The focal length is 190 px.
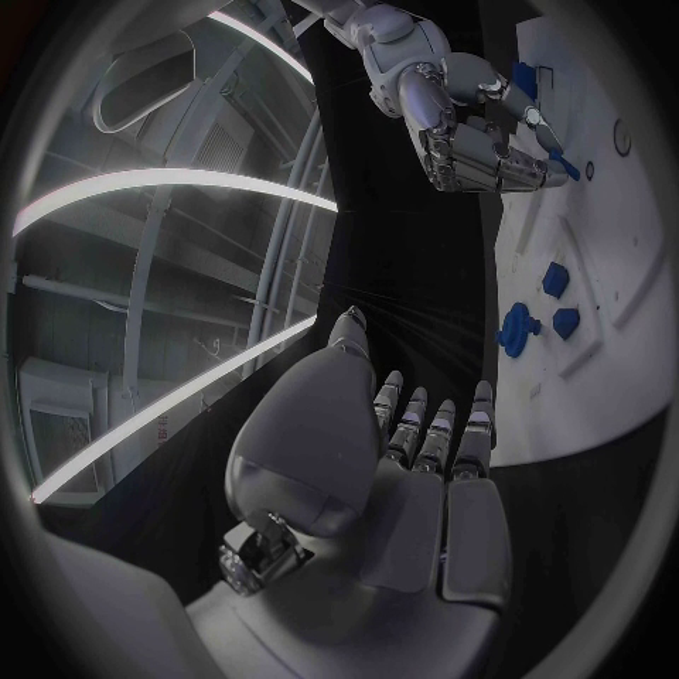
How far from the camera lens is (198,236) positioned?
1.746 meters

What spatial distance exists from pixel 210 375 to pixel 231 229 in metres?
1.549

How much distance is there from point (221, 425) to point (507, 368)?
1.016 m

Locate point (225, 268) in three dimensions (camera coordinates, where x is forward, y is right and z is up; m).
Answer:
(1.926, -1.351, 0.664)

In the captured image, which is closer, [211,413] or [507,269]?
[507,269]

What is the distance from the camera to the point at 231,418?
0.815 metres

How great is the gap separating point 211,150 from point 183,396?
230.8 cm

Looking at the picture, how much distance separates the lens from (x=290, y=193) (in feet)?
5.877

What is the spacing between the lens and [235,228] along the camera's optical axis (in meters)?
2.079

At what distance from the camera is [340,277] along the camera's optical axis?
5.226ft

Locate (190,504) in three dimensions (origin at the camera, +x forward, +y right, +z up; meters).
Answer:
(0.472, -0.559, -0.484)

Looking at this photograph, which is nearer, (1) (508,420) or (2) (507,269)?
(1) (508,420)

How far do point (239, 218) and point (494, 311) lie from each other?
2.689 meters

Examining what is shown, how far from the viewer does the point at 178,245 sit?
4.788 feet

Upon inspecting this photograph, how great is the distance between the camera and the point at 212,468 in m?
0.597

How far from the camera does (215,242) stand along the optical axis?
1938 millimetres

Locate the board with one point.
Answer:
[623, 255]

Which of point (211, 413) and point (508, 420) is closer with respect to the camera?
point (508, 420)
